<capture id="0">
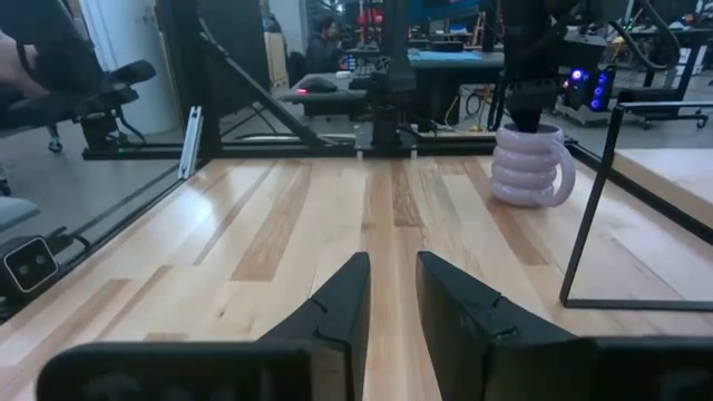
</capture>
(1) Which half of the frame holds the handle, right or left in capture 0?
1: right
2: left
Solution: 1
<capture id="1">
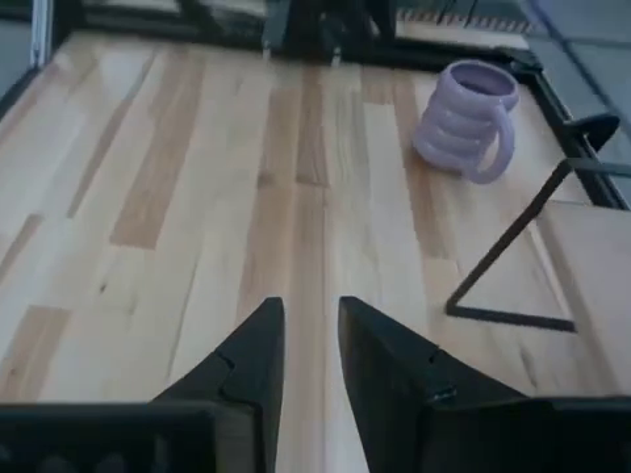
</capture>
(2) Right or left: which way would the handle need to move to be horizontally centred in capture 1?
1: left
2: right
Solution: 1
